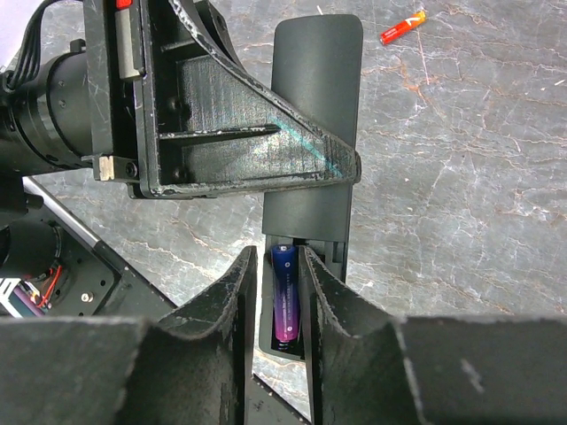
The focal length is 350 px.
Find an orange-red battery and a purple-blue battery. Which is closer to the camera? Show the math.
Orange-red battery: pixel (416, 19), depth ≈ 31.8 cm
Purple-blue battery: pixel (284, 254), depth ≈ 14.6 cm
Compare the depths: 14.6 < 31.8
Closer: purple-blue battery
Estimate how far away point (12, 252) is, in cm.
32.0
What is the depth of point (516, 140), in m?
0.287
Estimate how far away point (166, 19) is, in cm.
14.6
